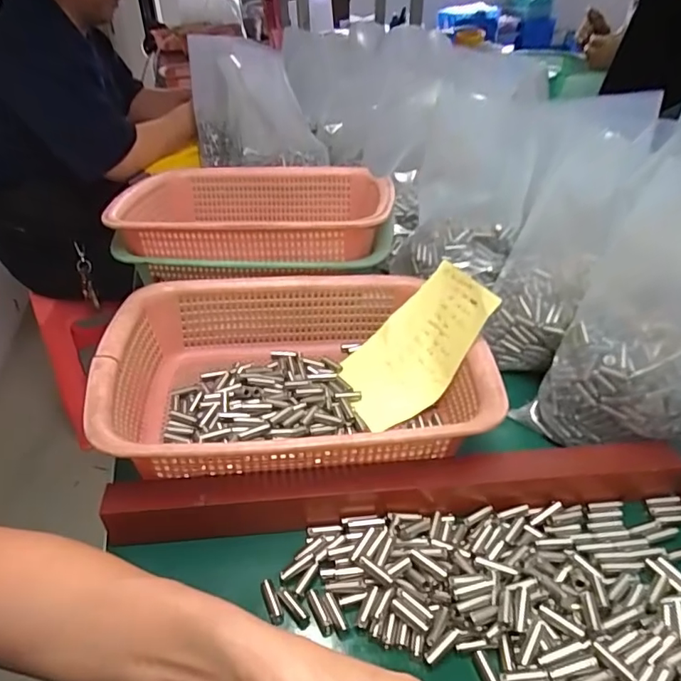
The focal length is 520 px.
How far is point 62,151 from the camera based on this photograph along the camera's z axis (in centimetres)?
97.7

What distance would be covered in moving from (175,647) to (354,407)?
251 millimetres

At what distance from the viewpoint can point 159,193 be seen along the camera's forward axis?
2.085 feet

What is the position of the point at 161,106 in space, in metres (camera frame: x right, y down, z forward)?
(-0.426, -0.553, 1.244)

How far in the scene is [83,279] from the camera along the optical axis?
43.76 inches

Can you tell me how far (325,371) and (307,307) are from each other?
6.7 cm

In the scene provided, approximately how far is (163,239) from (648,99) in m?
0.443

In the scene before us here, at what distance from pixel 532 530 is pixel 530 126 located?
382mm

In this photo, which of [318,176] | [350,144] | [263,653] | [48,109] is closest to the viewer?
[263,653]

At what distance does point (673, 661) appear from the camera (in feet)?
0.884

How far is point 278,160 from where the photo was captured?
69.2cm

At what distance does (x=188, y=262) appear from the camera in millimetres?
509

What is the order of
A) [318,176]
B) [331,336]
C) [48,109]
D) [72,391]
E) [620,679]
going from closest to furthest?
1. [620,679]
2. [331,336]
3. [318,176]
4. [48,109]
5. [72,391]

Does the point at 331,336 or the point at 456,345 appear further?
the point at 331,336

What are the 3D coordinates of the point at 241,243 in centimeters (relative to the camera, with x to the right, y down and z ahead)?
(-9.7, -9.3, 50.5)

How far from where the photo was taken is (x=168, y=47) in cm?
212.2

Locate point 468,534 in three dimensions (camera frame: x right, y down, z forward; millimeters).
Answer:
(86, 131, 344)

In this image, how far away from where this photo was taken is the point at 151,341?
45.6 cm

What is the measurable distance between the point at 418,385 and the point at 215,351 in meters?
0.200

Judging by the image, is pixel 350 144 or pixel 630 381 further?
pixel 350 144

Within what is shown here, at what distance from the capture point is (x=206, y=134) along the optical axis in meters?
0.928

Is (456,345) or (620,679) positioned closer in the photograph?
(620,679)

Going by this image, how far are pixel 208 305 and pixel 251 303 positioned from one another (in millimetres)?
41
